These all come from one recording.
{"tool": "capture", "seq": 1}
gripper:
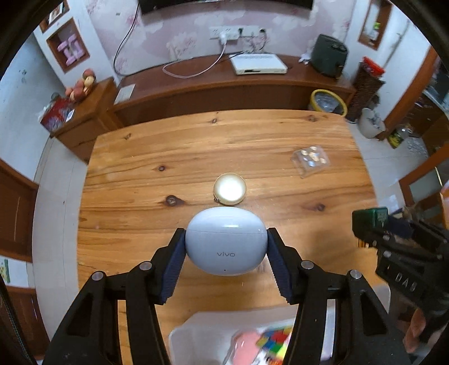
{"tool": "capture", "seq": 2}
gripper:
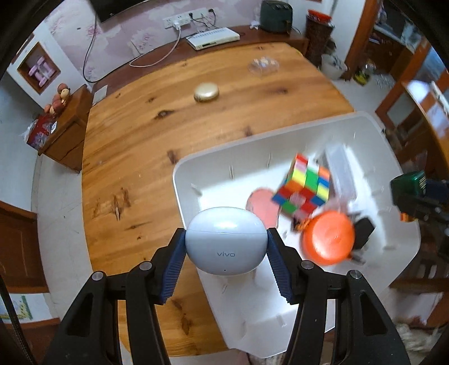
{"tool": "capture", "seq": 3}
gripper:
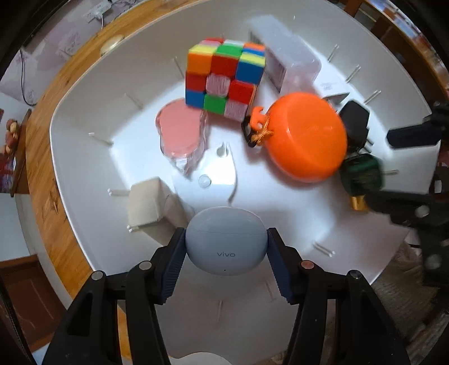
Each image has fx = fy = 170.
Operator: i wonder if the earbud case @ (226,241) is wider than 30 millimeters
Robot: yes
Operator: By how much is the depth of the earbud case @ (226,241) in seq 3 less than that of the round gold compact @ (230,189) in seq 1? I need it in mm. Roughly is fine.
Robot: 169 millimeters
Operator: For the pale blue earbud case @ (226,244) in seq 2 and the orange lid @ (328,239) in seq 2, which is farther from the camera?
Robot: the orange lid
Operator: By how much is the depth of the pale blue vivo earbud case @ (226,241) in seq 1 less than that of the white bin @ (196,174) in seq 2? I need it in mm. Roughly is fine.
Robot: 115 millimeters
